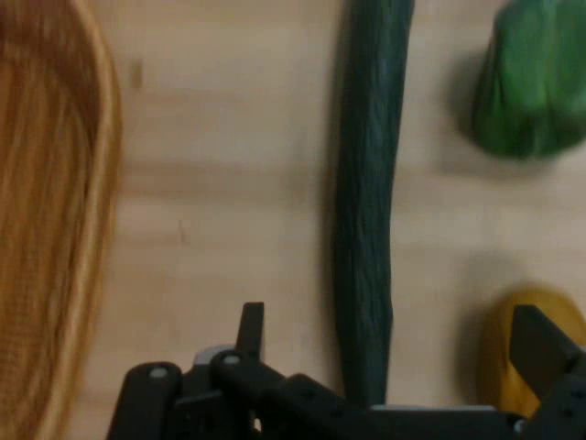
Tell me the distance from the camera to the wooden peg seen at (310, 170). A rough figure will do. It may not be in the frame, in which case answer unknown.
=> unknown
Estimate how far from the lens the pepper seen at (532, 82) is. A rough figure will do. It may not be in the frame, in which case answer unknown.
=> 30 cm.
